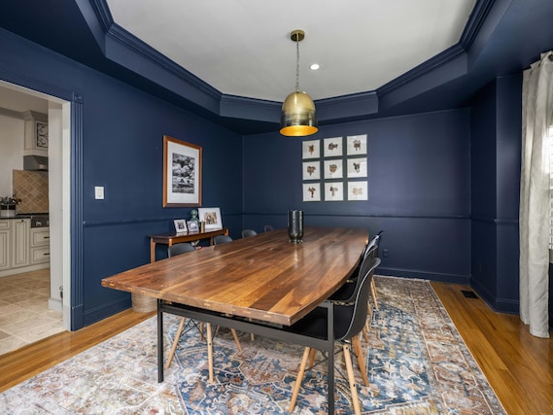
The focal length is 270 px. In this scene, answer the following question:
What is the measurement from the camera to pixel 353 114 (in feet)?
14.1

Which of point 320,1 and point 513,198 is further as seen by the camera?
point 513,198

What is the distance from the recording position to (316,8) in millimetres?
2273

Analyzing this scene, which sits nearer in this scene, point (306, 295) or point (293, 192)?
point (306, 295)

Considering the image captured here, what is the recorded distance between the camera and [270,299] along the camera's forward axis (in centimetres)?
111

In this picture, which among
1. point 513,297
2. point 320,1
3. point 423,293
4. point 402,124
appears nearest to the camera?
point 320,1

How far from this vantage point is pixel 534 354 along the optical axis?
2.13 metres

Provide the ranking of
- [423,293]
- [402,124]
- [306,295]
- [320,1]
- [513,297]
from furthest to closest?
[402,124]
[423,293]
[513,297]
[320,1]
[306,295]

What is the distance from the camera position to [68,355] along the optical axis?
2.06 meters

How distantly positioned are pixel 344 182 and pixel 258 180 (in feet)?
5.41

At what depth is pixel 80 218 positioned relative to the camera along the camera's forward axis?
2.58 m

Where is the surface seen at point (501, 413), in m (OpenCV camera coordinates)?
(1.22, 1.12, 1.51)

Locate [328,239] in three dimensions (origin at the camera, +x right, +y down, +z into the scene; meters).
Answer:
(0.53, 0.33, 2.83)

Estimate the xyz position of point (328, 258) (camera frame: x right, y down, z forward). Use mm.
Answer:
(368, 356, 1934)

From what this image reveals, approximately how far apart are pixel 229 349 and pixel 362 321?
3.86 feet

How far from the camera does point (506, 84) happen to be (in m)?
2.93

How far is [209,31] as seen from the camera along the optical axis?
101 inches

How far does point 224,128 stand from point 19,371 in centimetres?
405

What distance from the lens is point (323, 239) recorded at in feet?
9.30

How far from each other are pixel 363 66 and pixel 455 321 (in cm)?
297

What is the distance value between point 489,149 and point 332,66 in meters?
2.05

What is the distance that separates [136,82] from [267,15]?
163 cm

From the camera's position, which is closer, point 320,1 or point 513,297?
point 320,1
